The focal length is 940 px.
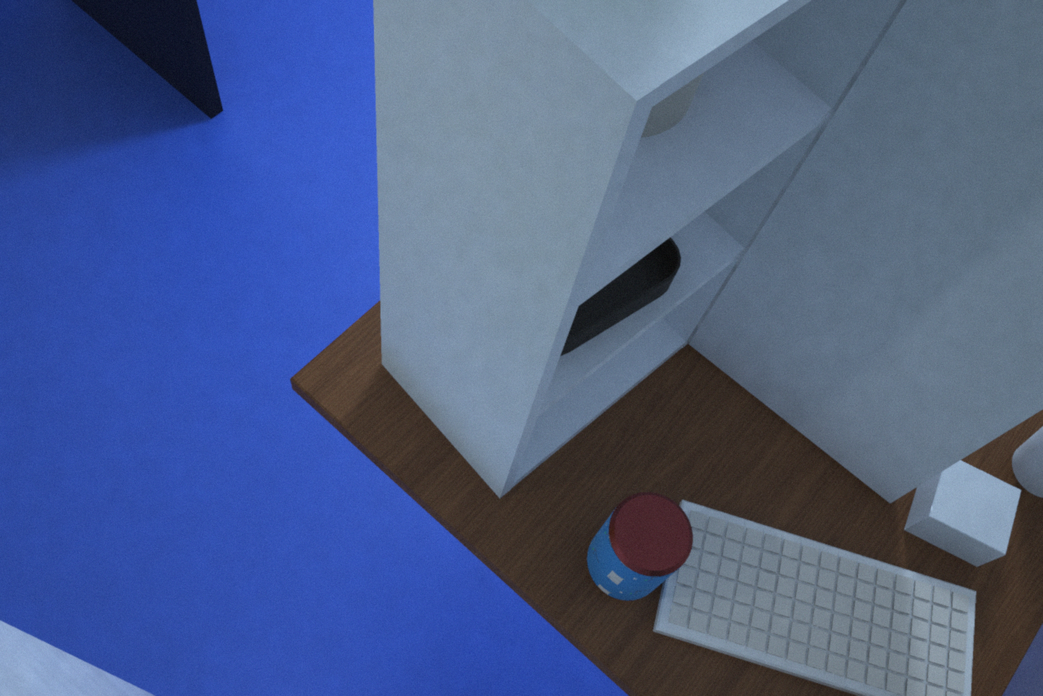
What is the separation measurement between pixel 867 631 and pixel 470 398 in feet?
1.440

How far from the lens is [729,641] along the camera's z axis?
34.17 inches

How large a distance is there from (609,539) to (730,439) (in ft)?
0.764

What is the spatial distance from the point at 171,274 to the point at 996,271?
172.8cm

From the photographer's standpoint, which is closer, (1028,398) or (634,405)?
(1028,398)

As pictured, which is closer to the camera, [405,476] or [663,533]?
[663,533]

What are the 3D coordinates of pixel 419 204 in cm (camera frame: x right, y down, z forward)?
(-7.1, -9.9, 64.9)

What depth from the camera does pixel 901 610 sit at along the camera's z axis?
2.947ft

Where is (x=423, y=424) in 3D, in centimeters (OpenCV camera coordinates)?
(-9.8, 7.6, 94.0)

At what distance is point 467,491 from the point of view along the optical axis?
91.5 centimetres

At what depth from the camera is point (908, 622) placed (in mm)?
894

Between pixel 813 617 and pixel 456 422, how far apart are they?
38.3 cm

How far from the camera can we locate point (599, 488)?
93.3cm

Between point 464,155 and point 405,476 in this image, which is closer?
point 464,155

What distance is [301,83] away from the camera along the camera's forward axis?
2281mm

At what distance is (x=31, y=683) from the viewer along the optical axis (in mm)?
711

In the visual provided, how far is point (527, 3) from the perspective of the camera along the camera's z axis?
1.386 feet
